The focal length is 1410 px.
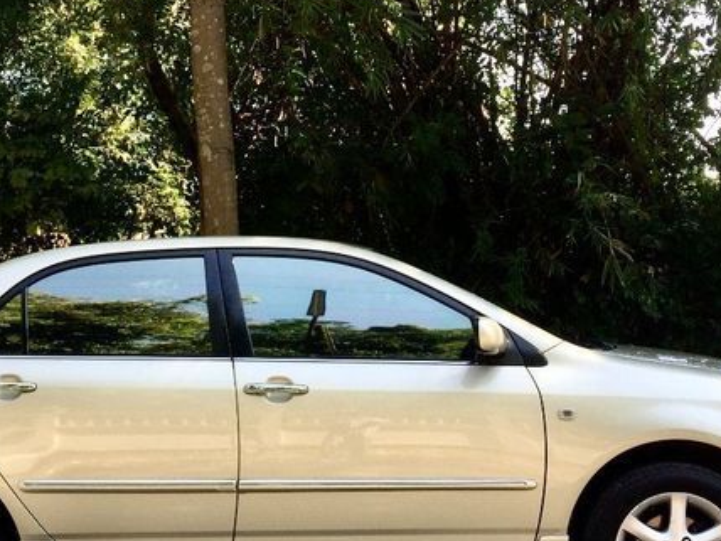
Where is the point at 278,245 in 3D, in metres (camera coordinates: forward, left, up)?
(5.62, 0.33, 0.10)

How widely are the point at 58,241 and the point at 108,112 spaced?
1035 millimetres

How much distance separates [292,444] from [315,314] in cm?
53

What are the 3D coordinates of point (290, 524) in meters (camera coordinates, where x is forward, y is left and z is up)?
(5.31, 0.27, -0.96)

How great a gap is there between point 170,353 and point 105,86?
5060 millimetres

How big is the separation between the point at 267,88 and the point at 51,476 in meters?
4.82

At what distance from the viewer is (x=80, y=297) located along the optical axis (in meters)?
5.49

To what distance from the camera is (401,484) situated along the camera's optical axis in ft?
17.5

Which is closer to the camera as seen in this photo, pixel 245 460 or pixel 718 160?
pixel 245 460

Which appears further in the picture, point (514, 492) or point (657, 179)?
point (657, 179)

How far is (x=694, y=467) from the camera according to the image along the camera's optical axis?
544 centimetres

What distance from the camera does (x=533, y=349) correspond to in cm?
550

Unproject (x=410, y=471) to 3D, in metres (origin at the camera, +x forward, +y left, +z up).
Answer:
(5.33, -0.19, -0.76)

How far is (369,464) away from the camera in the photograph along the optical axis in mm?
5312

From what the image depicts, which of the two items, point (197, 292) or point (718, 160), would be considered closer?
point (197, 292)

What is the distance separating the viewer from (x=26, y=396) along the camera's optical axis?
17.3 ft

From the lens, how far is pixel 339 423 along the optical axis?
17.4 ft

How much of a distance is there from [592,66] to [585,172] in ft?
2.27

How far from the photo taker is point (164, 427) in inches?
207

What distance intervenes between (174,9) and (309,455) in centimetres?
510

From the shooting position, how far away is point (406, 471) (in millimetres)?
5324
